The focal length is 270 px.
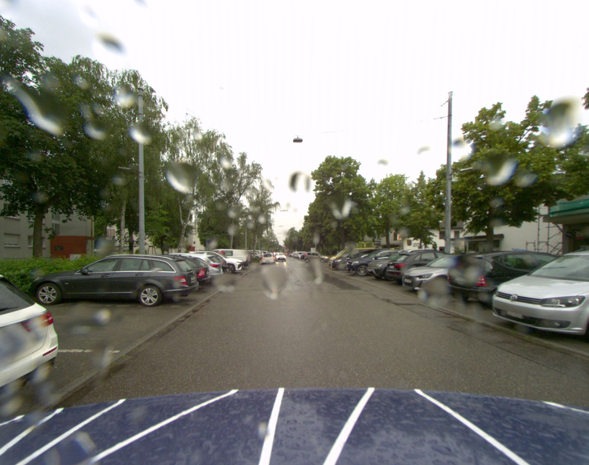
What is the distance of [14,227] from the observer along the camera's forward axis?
76.9 feet

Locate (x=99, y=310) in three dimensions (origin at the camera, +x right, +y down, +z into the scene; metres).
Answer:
(-5.54, 2.21, 7.10)

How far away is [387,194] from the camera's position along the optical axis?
1440 inches

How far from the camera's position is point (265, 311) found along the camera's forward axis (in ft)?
24.2

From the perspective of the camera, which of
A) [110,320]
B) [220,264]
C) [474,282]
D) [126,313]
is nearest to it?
[110,320]

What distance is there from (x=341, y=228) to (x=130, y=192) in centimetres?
2333

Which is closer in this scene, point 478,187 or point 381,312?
point 381,312

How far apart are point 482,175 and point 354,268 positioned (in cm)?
1082

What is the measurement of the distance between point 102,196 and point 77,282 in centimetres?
1529

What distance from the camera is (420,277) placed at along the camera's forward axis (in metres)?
9.98

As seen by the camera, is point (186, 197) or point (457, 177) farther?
point (186, 197)

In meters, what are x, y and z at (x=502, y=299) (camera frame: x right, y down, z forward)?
(4.32, 1.41, 5.64)

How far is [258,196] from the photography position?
150ft

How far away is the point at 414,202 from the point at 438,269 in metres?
21.4

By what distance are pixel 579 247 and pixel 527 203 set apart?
18.4 feet

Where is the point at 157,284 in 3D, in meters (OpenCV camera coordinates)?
(-3.84, 1.46, 7.10)

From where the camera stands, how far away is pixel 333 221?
105 ft

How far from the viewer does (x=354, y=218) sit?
3259 cm

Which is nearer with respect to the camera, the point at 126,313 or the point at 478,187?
the point at 126,313

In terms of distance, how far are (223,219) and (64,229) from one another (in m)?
19.2

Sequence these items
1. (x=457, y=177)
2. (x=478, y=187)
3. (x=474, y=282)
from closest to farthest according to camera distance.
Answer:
(x=474, y=282), (x=478, y=187), (x=457, y=177)

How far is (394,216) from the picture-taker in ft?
113

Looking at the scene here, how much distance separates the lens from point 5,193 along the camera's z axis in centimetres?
1892
